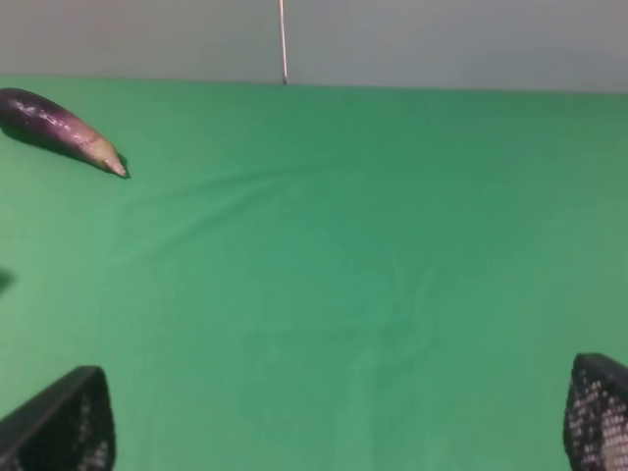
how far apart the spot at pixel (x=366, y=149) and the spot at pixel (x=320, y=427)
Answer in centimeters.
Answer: around 30.0 cm
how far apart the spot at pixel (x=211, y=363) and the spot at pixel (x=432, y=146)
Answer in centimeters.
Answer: around 31.8 cm
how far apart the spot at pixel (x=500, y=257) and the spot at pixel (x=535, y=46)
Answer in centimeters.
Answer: around 27.0 cm
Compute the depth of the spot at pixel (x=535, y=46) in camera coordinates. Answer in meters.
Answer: around 0.635 m
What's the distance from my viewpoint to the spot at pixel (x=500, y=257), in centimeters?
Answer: around 49.6 cm
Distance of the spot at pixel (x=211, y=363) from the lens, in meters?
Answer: around 0.421 m
